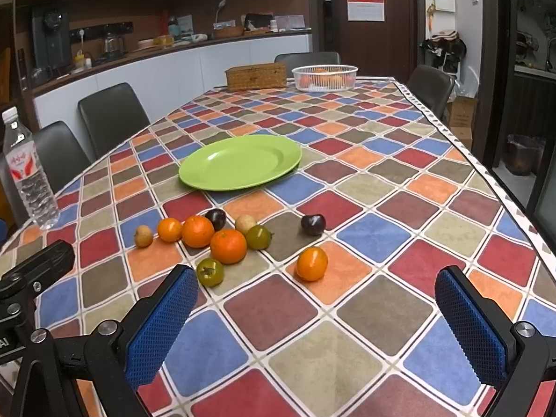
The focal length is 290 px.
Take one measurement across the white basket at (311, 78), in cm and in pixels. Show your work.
Real span ≈ 23.3 cm
Edge pixels: (294, 78), (355, 78)
Span in pixels = 355 - 294 = 61 px
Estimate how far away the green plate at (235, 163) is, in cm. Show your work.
Real span ≈ 21.6 cm
Edge pixels: (179, 173), (301, 151)
Span in pixels = sqrt((301 - 179)^2 + (173 - 151)^2) = 124 px
Distance = focal length * real span / span in pixels = 290 * 21.6 / 124 = 50.5 cm
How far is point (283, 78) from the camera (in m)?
1.141
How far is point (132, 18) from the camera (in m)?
1.602
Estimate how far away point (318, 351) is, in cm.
20.3
